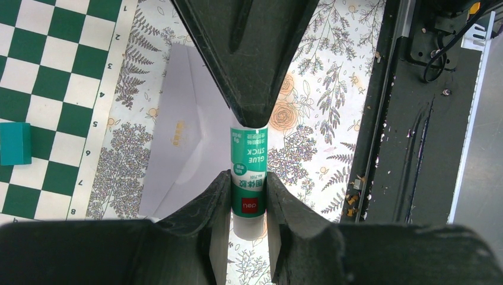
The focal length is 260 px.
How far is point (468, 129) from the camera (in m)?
0.354
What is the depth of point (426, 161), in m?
0.349
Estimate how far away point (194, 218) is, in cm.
8.0
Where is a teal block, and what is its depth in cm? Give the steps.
Location: (14, 144)
Edges: (16, 122), (16, 164)
Span in pixels = 164 - 122 = 42 px
Physical span ≈ 5.0 cm
Distance from the camera = focal length * physical span / span in pixels = 260 * 5.0 / 42 = 31.0 cm
